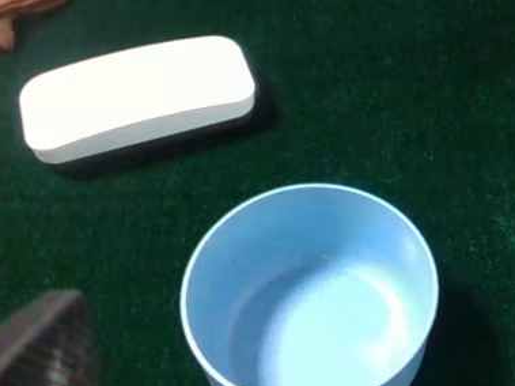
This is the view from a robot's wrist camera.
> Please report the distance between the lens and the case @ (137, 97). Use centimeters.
Somewhere near 48.2 cm.
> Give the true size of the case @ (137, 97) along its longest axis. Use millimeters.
134 mm.
